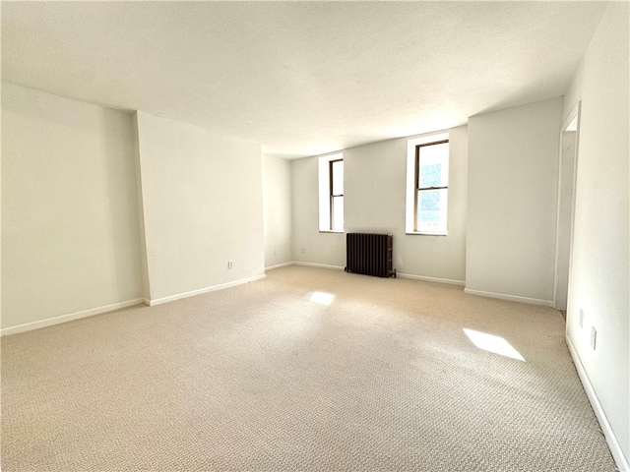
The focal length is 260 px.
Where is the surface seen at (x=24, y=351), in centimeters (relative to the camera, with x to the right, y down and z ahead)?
(-259, 103, 235)

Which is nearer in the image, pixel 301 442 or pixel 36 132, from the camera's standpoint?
pixel 301 442

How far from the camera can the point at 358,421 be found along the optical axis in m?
1.48

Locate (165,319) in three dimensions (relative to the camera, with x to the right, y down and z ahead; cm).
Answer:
(-174, 97, 307)

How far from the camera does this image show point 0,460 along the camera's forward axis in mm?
1253

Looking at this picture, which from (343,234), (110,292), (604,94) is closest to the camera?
(604,94)

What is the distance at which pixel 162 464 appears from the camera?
123 cm

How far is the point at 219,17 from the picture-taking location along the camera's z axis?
1.75 m

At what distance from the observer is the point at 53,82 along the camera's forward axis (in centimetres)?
262

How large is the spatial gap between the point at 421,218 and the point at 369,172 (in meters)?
1.31

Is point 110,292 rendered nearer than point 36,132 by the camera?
No

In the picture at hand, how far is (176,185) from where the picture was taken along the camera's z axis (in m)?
3.76

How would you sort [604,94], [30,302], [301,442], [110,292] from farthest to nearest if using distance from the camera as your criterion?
[110,292]
[30,302]
[604,94]
[301,442]

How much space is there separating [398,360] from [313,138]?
3730mm

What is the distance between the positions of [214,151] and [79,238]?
2.10 meters

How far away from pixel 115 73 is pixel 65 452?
2898 mm

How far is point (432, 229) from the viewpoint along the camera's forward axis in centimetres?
466

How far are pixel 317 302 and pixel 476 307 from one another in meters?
1.99

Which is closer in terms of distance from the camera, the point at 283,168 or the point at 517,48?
the point at 517,48

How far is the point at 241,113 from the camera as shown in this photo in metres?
3.43

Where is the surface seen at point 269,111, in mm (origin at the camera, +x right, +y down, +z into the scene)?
(-587, -1596, 3377)

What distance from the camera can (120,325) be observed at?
289 centimetres

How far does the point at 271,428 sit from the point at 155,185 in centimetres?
333
